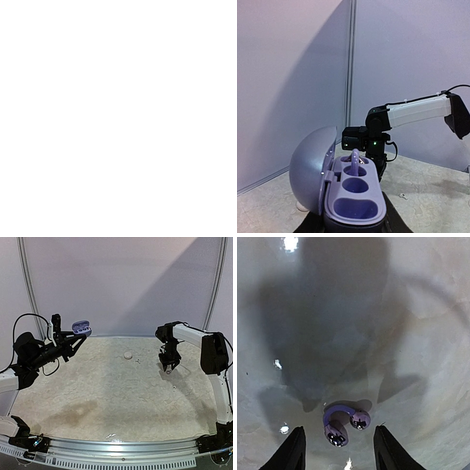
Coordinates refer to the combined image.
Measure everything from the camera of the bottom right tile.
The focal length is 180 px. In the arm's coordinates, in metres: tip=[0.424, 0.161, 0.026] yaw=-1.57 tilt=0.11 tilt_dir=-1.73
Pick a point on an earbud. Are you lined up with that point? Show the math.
Earbud: at (360, 419)
Where the gripper would land: (336, 414)
Offset right in the picture ≈ 0.014 m
Offset up in the picture ≈ 0.000 m
Picture right, in the arm's axes = (cos(yaw), sin(yaw)) = (cos(-1.57), sin(-1.57)) = (0.001, -1.000)
Picture up, in the arm's axes = (-sin(yaw), cos(yaw)) = (1.000, 0.001)
Move = offset right · picture right + offset up · picture up = 0.014 · (0.001, -1.000) + 0.000 · (1.000, 0.001) = (0.000, -0.014) m
New position = tip + move = (0.424, 0.161) + (0.000, -0.014) = (0.424, 0.147) m
Distance to move = √(0.000² + (-0.014)²) = 0.014 m
Lined up (within 0.02 m)? 0.014 < 0.02, so yes
